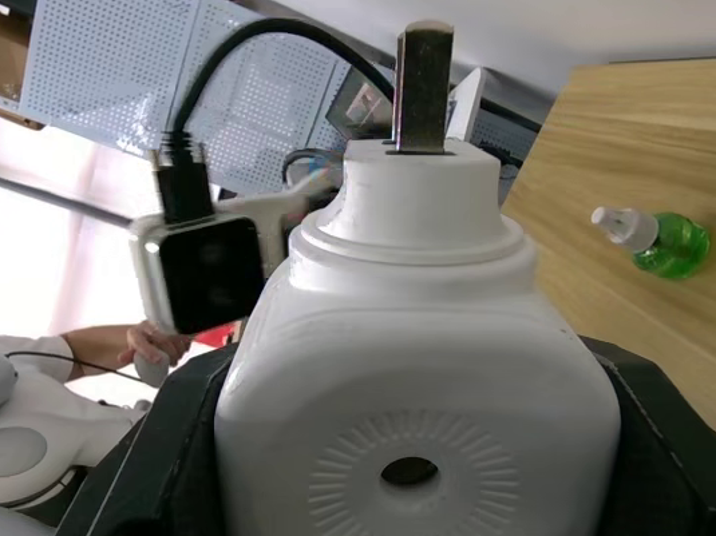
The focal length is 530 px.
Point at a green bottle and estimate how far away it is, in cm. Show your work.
Position in the image: (668, 245)
Edges: (593, 213), (704, 260)
Apparent size = sqrt((704 - 593)^2 + (260 - 213)^2) = 121 px
Physical size ≈ 7.9 cm
Distance from the camera = focal length * physical size / apparent size = 530 * 7.9 / 121 = 34.6 cm
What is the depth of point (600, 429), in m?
0.067
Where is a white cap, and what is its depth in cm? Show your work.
Position in the image: (633, 229)
Edges: (595, 211), (655, 239)
Apparent size = sqrt((655 - 595)^2 + (239 - 211)^2) = 66 px
Physical size ≈ 4.5 cm
Distance from the camera = focal length * physical size / apparent size = 530 * 4.5 / 66 = 36.1 cm
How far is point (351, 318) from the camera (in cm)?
6.6
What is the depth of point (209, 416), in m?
0.072
